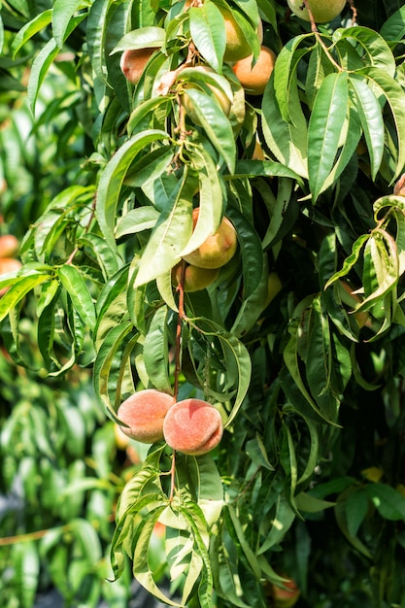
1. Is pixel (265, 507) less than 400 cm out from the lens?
Yes.
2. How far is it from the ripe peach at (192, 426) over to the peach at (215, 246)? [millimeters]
It's about 204 mm.
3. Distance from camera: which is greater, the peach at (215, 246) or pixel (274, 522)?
Pixel (274, 522), by depth.
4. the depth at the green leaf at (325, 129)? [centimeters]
141.2 cm.
